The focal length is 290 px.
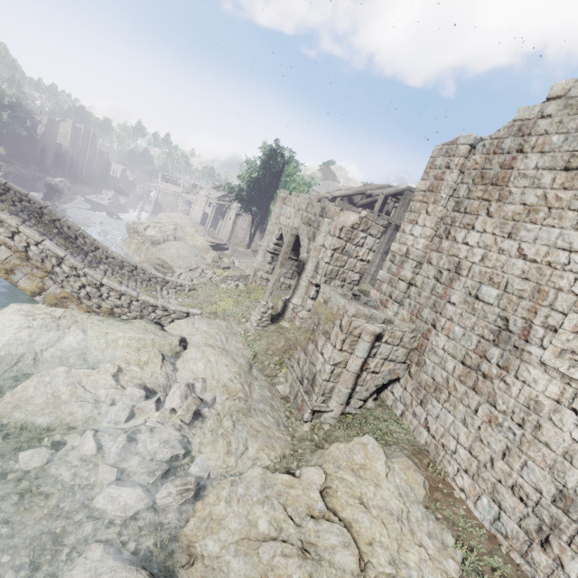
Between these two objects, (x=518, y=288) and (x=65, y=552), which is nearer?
(x=65, y=552)

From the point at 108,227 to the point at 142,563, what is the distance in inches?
1620

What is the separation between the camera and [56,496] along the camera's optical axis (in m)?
5.79

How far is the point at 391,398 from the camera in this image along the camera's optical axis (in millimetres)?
9164

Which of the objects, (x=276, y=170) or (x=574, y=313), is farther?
(x=276, y=170)

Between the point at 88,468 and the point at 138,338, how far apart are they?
436cm

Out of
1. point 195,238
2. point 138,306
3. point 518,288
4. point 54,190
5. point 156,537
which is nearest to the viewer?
point 156,537

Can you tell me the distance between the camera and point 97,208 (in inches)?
1986

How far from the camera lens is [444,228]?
28.9 feet

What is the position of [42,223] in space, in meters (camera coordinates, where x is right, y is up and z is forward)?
(-10.64, 2.83, 12.50)

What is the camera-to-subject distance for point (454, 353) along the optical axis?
25.4ft

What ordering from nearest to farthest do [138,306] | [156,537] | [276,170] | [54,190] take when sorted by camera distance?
[156,537] < [138,306] < [276,170] < [54,190]

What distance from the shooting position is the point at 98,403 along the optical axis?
788 cm

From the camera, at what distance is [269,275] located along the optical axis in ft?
61.2

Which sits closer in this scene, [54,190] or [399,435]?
[399,435]

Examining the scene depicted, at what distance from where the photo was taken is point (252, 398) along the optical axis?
8.97 m

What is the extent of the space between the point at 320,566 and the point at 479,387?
533 centimetres

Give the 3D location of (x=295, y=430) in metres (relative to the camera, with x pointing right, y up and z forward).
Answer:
(0.19, -4.04, 8.26)

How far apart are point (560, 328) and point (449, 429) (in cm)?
346

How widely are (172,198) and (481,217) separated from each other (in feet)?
224

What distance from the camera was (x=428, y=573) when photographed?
14.0 feet

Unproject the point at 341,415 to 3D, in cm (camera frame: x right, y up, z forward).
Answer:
(153, -368, 838)

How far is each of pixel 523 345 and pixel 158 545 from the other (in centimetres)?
835
